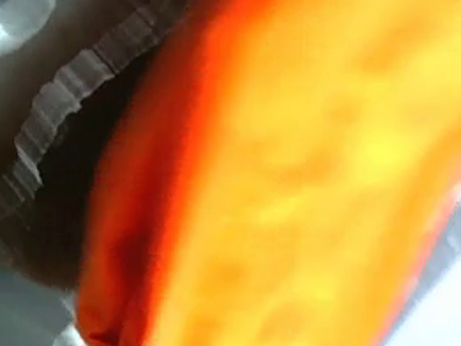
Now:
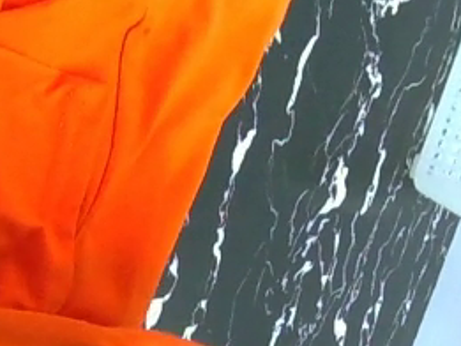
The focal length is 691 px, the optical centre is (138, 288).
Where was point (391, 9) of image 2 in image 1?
out of view
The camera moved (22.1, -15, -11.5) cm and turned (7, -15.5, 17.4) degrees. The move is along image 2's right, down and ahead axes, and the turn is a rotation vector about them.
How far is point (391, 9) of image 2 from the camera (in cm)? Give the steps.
In image 1: out of view, so can't triangulate
Estimated depth ≈ 47.2 cm
